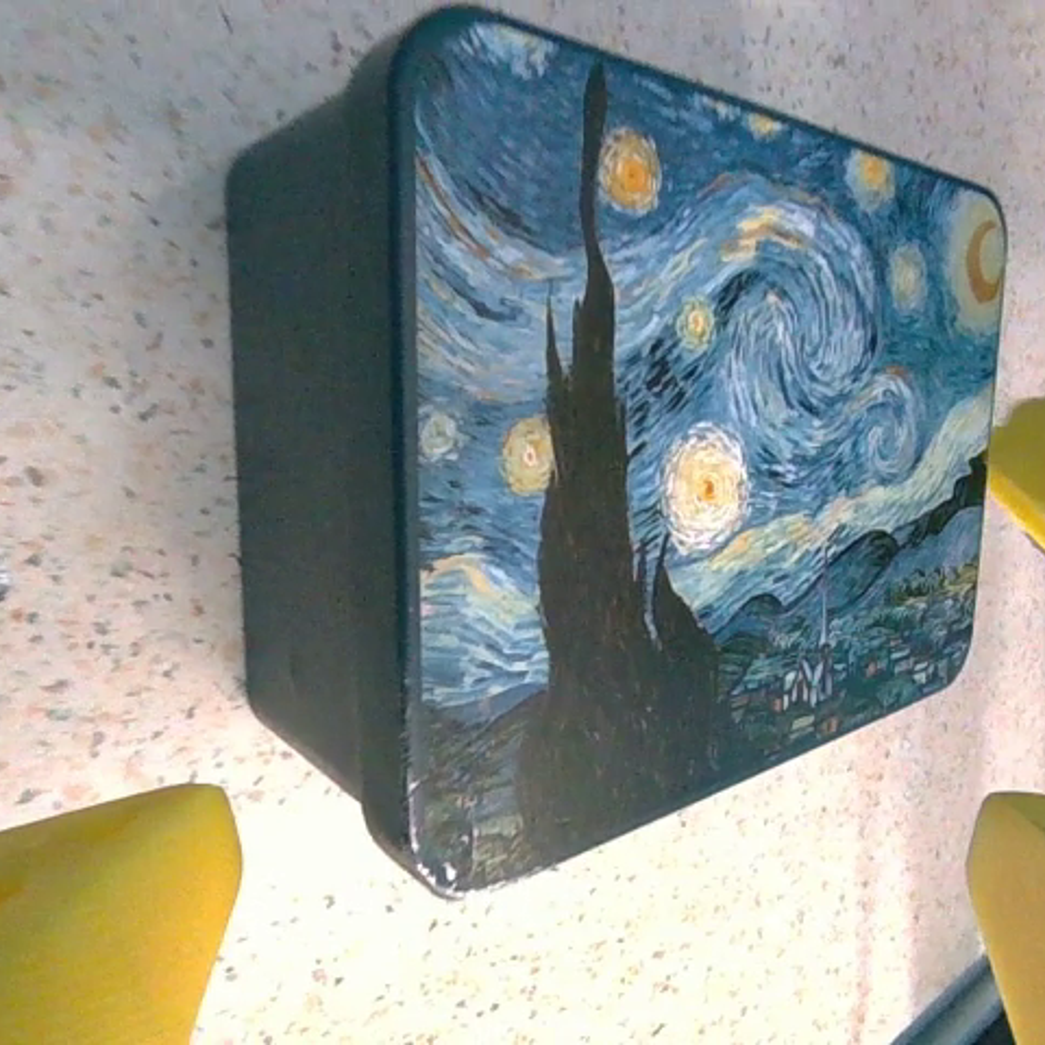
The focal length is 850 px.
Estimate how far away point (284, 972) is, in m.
0.192
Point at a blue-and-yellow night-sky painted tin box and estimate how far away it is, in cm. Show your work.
Pixel: (617, 353)
Edge pixels: (609, 57), (640, 821)
Apparent size = sqrt((640 - 609)^2 + (821 - 57)^2) = 765 px
Actual size ≈ 12.6 cm
Depth = focal length * actual size / apparent size = 850 * 12.6 / 765 = 14.0 cm
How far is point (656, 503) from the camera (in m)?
0.145
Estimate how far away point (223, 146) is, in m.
0.162
